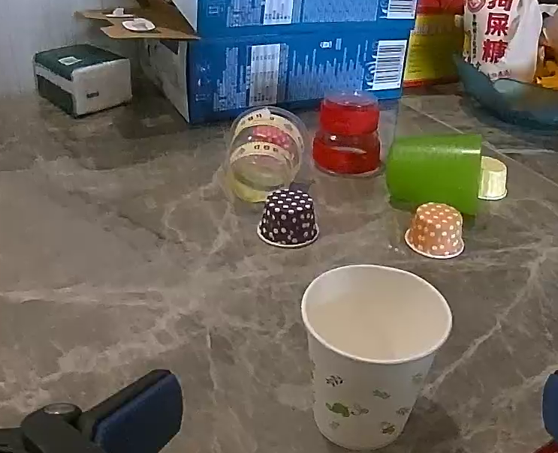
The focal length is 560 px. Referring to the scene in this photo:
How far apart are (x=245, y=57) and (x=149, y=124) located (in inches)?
5.43

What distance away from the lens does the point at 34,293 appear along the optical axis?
384 millimetres

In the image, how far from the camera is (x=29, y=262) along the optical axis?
41.4 centimetres

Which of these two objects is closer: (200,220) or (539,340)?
(539,340)

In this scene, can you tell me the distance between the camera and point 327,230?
0.464 meters

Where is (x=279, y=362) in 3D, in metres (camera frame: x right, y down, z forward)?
(-0.001, 0.083, 0.335)

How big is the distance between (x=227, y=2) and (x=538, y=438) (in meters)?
0.519

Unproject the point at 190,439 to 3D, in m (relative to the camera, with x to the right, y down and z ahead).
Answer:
(-0.050, 0.113, 0.284)

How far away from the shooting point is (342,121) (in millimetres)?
526

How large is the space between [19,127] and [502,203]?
574mm

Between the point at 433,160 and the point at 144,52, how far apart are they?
18.62 inches

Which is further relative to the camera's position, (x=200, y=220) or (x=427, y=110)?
(x=427, y=110)

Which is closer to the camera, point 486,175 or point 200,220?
point 200,220

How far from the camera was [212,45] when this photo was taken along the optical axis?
604 millimetres

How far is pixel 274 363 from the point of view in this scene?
0.335 meters

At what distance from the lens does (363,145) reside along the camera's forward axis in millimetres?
533

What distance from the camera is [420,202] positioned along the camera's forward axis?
0.486 meters

